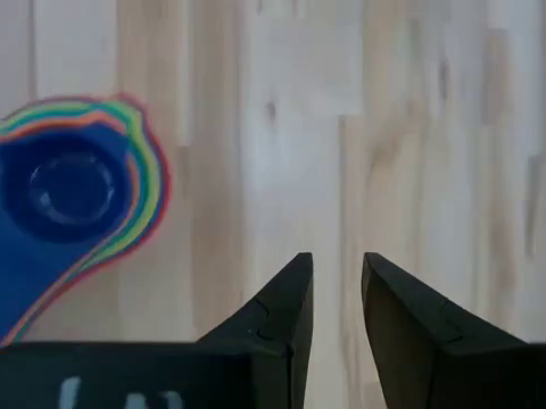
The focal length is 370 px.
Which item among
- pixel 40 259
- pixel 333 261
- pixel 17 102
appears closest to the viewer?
pixel 40 259

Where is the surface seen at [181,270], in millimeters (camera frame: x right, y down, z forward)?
(-61, 45, 253)

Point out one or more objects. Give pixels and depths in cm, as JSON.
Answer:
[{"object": "cups", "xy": [60, 194], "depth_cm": 17.8}]

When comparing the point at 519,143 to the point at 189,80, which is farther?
the point at 519,143

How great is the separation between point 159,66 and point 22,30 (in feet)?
0.256

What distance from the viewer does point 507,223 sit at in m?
0.326

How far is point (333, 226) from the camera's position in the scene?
282 mm

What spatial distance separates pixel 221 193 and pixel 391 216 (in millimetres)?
138

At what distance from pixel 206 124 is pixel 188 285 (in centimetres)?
11.0

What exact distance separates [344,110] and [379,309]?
221 mm

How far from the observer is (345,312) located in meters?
0.283

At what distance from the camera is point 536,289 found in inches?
13.15

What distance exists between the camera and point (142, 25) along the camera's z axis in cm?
24.8

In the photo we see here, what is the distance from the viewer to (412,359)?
69 millimetres

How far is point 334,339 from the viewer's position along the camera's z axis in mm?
281

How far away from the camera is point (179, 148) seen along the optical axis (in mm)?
253

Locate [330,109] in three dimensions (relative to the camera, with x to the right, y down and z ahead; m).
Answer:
(0.044, -0.073, 0.282)

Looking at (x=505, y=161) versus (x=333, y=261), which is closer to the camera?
(x=333, y=261)
